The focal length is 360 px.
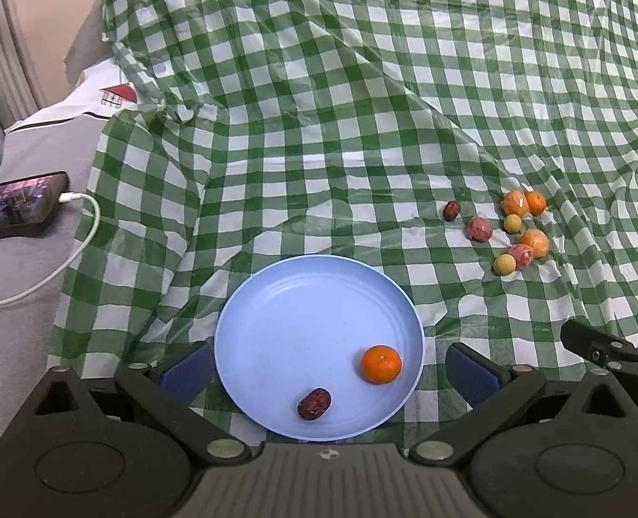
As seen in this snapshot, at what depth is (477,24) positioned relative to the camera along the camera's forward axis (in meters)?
0.500

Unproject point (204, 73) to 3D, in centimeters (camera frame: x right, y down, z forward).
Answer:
(-19.5, -31.2, 52.0)

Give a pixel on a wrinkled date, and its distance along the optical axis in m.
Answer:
[314,403], 0.284 m

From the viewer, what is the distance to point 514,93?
535 mm

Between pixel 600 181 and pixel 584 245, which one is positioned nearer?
pixel 584 245

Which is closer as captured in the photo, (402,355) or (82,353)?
(82,353)

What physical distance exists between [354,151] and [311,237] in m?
0.188

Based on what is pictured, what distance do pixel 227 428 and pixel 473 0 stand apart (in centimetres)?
74.8

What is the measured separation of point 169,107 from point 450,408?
1.705ft

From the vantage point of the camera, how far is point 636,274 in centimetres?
36.9

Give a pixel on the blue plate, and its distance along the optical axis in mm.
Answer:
[295, 303], 367 mm

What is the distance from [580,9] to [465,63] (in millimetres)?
358

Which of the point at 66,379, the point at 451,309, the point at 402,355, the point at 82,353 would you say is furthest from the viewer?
the point at 451,309

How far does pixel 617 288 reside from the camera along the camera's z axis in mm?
358

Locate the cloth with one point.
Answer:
(343,107)

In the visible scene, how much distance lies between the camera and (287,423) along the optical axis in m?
0.284

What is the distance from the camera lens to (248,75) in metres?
0.516

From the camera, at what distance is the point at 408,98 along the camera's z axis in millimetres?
472

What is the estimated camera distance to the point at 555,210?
45.7 centimetres

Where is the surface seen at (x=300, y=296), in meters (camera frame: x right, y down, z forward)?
(-0.019, 0.039, 0.372)

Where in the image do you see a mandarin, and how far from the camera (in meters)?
(381,364), 0.302 meters
